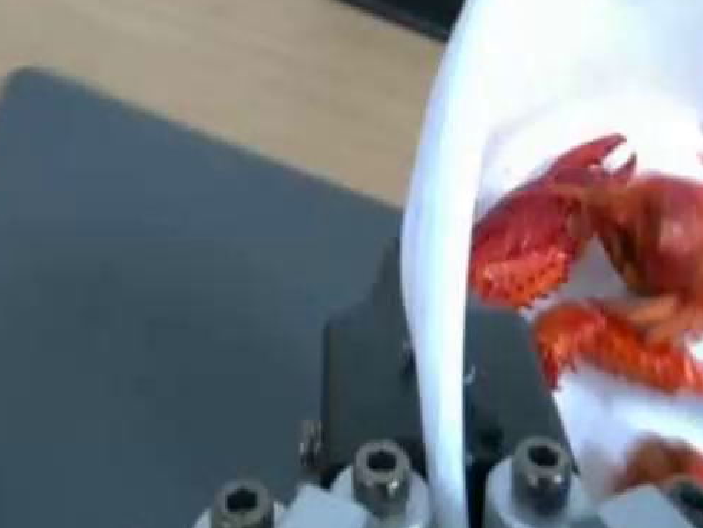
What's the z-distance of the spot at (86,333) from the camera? 38.5 centimeters.
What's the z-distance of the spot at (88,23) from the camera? 49.0 centimeters.
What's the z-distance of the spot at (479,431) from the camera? 11.2 centimeters.
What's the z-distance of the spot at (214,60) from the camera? 50.9 centimeters.
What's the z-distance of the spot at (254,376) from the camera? 40.3 centimeters.
